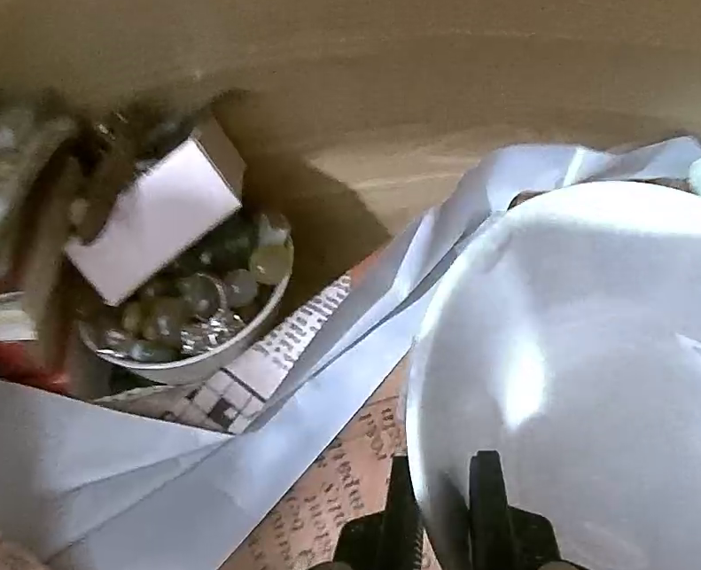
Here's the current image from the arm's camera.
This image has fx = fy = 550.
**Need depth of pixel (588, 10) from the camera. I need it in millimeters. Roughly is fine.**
Roughly 244 millimeters from the viewpoint.

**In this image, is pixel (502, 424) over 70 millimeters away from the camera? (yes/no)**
Yes

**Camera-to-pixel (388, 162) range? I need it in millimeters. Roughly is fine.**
Roughly 297 millimeters.

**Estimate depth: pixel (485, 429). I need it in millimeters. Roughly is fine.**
150 millimeters, roughly.

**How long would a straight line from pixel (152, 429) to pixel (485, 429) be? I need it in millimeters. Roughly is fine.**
~140 millimeters

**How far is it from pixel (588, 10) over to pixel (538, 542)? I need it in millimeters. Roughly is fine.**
Close to 267 millimeters.

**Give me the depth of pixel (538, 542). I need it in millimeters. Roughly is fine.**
Approximately 83 millimeters.

